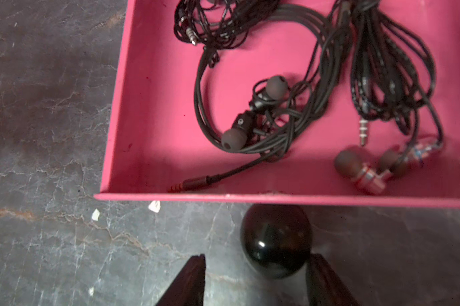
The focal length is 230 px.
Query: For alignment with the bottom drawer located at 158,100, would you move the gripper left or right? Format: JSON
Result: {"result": "left"}
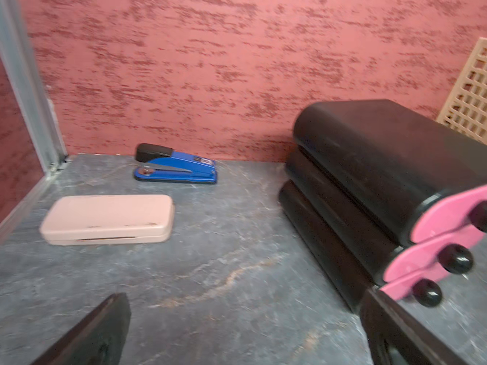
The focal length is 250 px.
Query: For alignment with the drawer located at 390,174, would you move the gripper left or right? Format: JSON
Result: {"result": "right"}
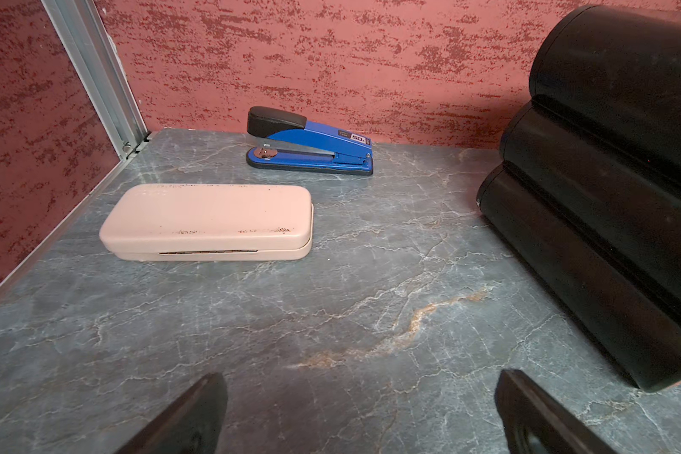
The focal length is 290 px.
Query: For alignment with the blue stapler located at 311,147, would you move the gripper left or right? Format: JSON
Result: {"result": "left"}
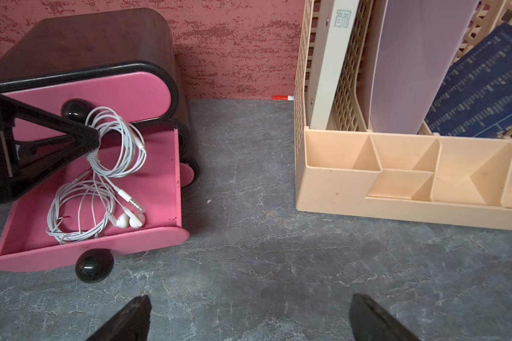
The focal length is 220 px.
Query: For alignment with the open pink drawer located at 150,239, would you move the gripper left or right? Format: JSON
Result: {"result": "left"}
